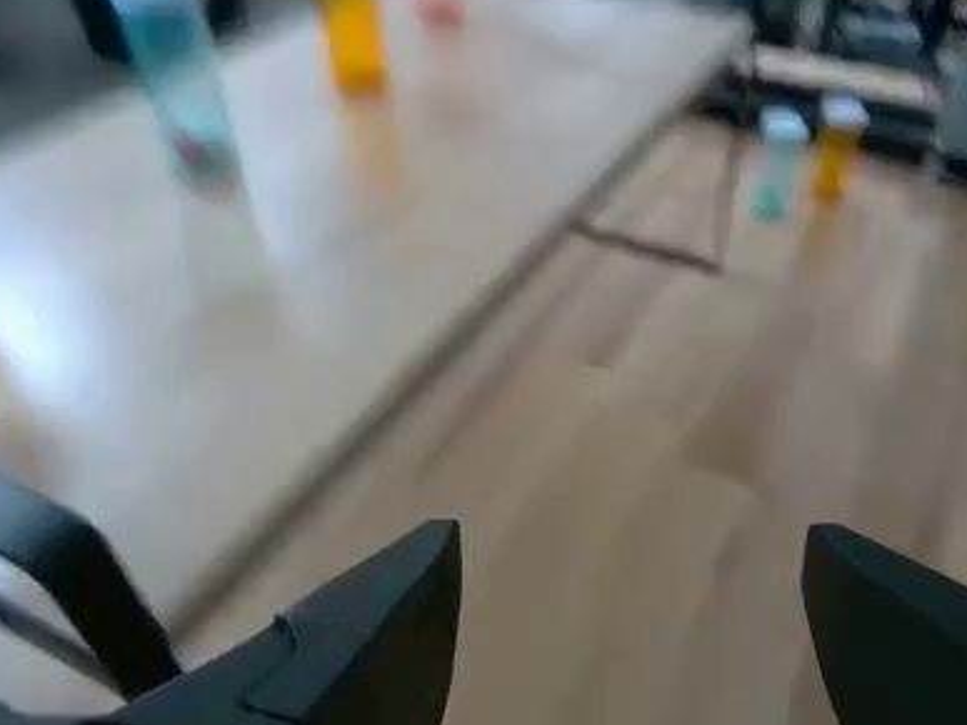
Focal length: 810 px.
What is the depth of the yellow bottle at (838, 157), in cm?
53.2
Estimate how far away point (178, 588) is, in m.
0.15
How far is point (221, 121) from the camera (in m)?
0.27
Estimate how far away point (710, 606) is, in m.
0.33
